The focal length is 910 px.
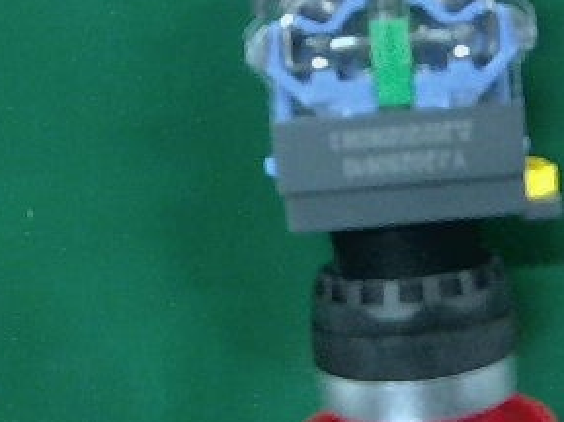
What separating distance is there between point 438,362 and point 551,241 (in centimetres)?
3.4

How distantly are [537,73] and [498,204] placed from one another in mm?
29

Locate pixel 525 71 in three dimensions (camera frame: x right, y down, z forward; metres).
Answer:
(0.038, -0.021, 0.136)

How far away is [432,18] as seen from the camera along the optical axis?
11.9 centimetres

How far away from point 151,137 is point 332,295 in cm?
4.0

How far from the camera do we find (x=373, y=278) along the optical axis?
0.12 m

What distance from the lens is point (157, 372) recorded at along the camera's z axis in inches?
5.98

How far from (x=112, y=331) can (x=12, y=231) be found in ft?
0.07

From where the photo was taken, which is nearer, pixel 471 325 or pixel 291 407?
pixel 471 325

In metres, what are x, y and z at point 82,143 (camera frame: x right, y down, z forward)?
(-0.031, -0.011, 0.145)

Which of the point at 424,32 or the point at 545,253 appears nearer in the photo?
the point at 424,32

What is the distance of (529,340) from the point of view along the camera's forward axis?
5.72 inches

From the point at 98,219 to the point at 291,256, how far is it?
1.21 inches

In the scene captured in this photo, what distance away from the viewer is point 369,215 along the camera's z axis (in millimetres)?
120

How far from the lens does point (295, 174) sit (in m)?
0.12

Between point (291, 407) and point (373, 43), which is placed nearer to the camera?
point (373, 43)

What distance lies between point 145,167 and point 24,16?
0.03 m

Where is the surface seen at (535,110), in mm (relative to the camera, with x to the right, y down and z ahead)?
(39, -16, 138)

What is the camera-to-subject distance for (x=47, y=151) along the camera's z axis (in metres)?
0.15

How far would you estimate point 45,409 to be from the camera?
15.5 centimetres

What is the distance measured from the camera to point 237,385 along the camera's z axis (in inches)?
5.96
